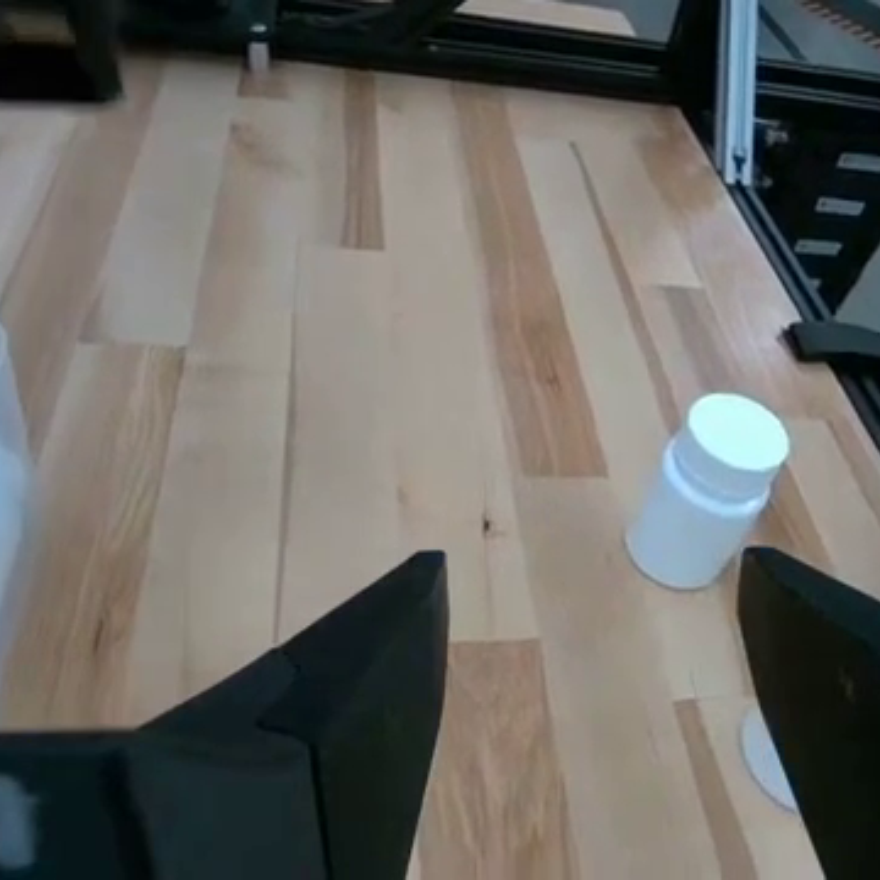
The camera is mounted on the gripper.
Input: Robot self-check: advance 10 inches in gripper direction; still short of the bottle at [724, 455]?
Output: no
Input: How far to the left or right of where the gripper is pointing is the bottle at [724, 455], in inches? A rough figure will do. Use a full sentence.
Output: Relative to the jaws, the side-to-side position of the bottle at [724, 455] is 2 inches right.
